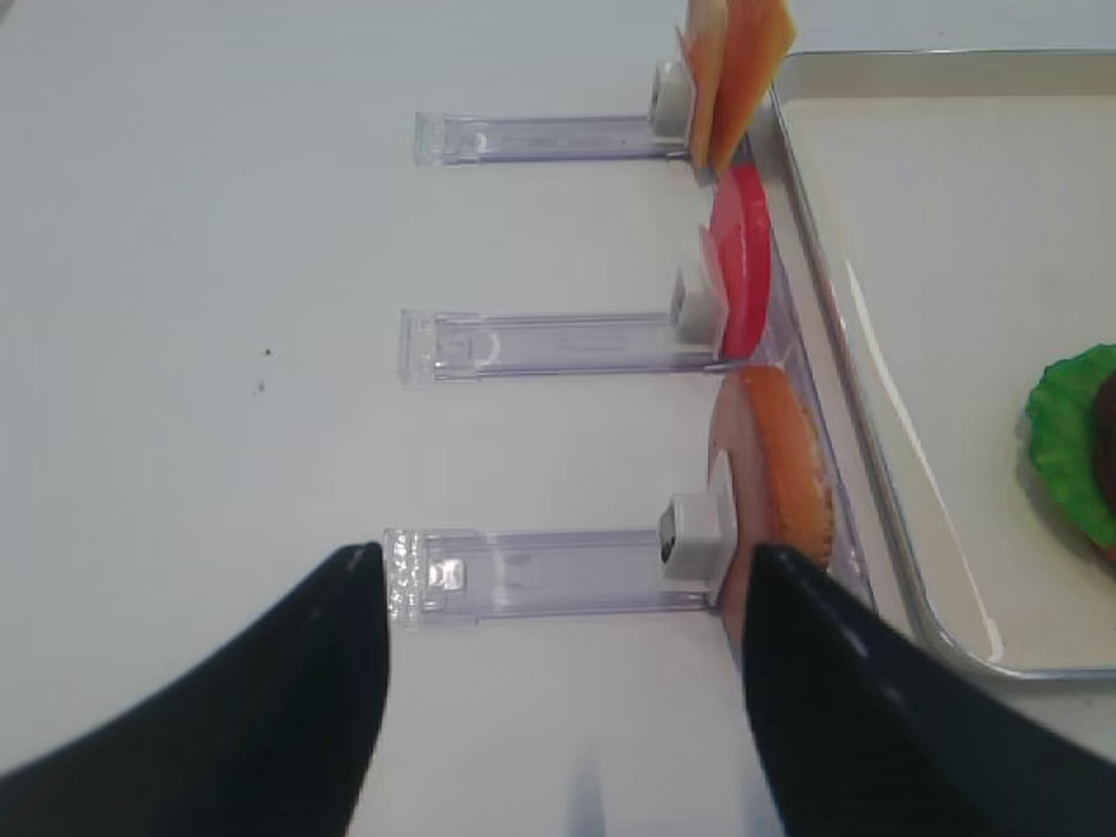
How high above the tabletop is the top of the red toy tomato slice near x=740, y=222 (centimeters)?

7.8

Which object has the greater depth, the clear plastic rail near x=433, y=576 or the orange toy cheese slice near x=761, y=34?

orange toy cheese slice

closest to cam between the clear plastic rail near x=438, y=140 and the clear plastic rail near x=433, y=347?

clear plastic rail near x=433, y=347

